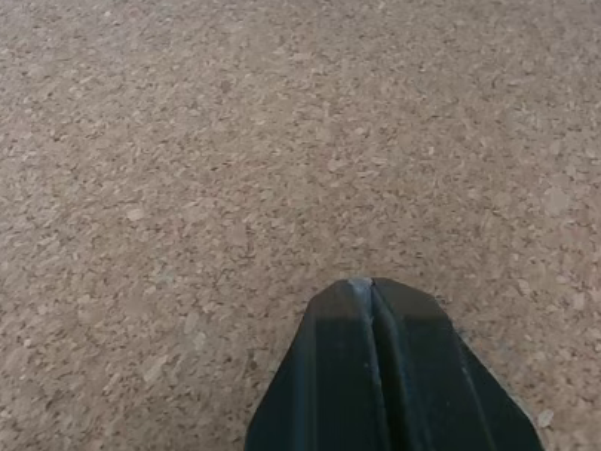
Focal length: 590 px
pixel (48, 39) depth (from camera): 17 cm.
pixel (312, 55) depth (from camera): 15 cm.
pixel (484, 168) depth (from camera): 12 cm.
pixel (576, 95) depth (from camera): 14 cm.
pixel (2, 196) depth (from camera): 13 cm.
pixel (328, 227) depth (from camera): 12 cm.
